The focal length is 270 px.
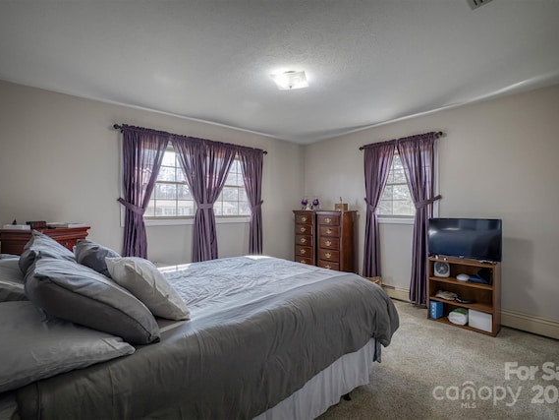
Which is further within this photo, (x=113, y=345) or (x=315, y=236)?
(x=315, y=236)

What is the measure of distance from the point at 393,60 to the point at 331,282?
1.97 metres

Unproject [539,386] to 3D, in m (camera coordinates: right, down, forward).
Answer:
(2.01, 1.36, 2.00)

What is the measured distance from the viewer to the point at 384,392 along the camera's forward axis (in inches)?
77.3

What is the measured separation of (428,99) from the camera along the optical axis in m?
3.15

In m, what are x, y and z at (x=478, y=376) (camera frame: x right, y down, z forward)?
(1.62, 1.35, 2.13)

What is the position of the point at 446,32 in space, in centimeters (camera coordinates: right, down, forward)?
(124, -130, 195)

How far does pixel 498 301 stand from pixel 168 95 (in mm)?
4400

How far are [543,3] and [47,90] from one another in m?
4.45

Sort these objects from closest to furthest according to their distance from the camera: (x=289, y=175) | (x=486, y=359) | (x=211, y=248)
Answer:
1. (x=486, y=359)
2. (x=211, y=248)
3. (x=289, y=175)

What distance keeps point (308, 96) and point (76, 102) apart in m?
2.70

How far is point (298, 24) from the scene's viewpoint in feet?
6.28

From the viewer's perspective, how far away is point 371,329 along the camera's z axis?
1.97m

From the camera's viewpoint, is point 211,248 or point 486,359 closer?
point 486,359

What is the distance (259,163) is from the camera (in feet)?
15.4

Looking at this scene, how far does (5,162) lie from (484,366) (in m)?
4.95

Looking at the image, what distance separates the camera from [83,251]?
1631 mm

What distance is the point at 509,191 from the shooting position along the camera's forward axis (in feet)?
9.81

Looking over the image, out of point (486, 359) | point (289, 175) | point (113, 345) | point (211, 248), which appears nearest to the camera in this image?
point (113, 345)

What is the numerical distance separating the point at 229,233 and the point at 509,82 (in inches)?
157

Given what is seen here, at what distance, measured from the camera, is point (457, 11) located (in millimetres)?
1734

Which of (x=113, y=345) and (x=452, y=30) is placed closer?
(x=113, y=345)

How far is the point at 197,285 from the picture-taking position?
210 centimetres
